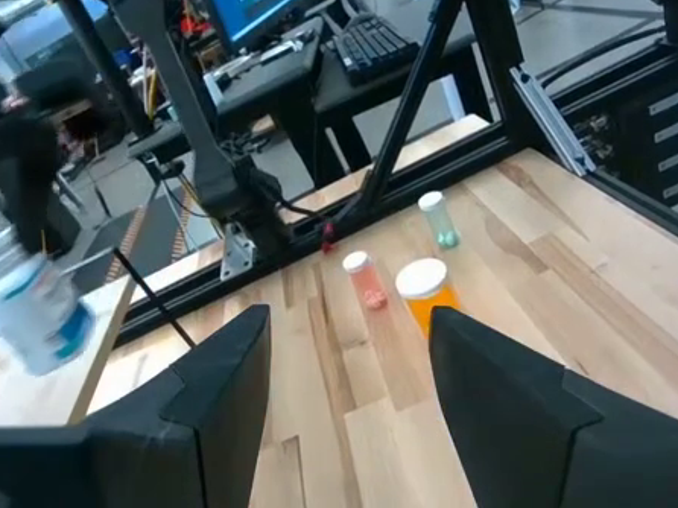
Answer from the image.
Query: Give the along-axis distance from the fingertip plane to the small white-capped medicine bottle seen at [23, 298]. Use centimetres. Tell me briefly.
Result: 15.1 centimetres or so.
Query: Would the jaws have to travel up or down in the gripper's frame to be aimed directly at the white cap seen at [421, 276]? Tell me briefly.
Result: You'd move down.
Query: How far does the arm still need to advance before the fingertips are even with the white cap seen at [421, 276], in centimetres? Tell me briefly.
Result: Approx. 28.6 centimetres.
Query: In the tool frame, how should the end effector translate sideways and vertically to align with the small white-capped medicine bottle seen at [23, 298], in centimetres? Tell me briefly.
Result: The gripper should go 17.1 centimetres left and 7.0 centimetres down.
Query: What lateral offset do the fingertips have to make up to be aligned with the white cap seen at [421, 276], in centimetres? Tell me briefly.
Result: Maybe 8.6 centimetres right.
